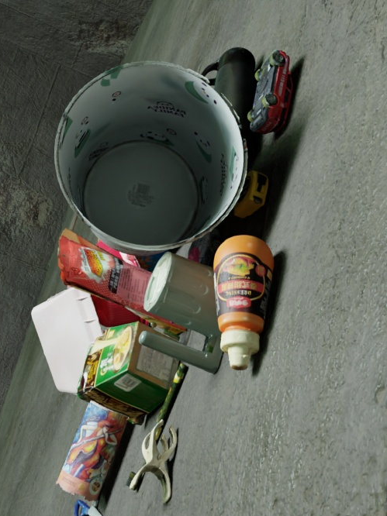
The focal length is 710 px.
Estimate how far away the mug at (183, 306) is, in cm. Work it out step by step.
Edges: (180, 256), (181, 361)
Physical size: about 12.8 cm
Apparent size = sqrt((181 - 180)^2 + (361 - 256)^2) = 105 px
Distance = focal length * physical size / apparent size = 710 * 12.8 / 105 = 86.6 cm
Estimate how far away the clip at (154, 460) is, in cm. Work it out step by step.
Edges: (164, 419), (136, 491)
Physical size: about 9.5 cm
Apparent size = sqrt((164 - 136)^2 + (491 - 419)^2) = 77 px
Distance = focal length * physical size / apparent size = 710 * 9.5 / 77 = 87.6 cm
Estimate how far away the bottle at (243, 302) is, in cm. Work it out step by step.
Edges: (243, 235), (243, 370)
Physical size: about 14.7 cm
Apparent size = 370 - 235 = 135 px
Distance = focal length * physical size / apparent size = 710 * 14.7 / 135 = 77.3 cm
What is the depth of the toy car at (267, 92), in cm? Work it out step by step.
Edges: (280, 50), (264, 134)
Physical size: about 11.6 cm
Apparent size = sqrt((280 - 264)^2 + (134 - 50)^2) = 86 px
Distance = focal length * physical size / apparent size = 710 * 11.6 / 86 = 95.8 cm
